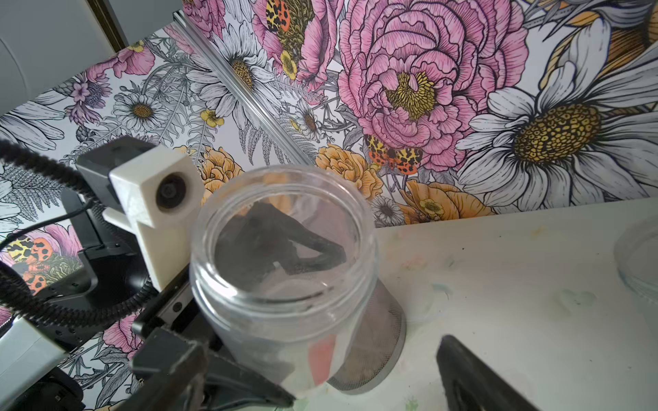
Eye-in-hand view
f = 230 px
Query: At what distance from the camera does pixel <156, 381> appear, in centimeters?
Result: 6.8 cm
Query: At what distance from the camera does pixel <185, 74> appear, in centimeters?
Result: 73.1 cm
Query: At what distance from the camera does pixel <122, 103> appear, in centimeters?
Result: 65.8 cm
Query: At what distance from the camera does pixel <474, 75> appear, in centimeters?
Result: 36.2 cm
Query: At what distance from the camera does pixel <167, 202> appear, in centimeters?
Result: 12.9 cm
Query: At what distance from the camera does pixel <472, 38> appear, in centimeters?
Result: 33.4 cm
